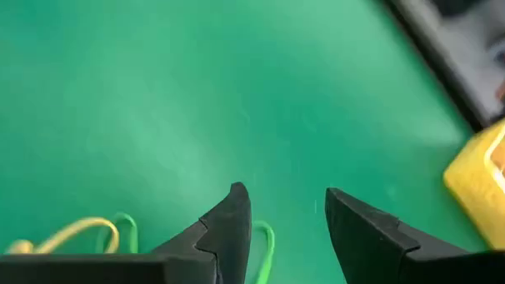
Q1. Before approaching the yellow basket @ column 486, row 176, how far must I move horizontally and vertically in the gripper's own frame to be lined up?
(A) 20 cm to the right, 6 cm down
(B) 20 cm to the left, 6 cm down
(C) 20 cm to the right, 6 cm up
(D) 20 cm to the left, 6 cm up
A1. A

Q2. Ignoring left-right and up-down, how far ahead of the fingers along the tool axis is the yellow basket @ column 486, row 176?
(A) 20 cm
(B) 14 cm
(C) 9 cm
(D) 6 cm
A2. B

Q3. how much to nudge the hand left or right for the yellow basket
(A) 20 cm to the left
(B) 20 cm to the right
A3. B

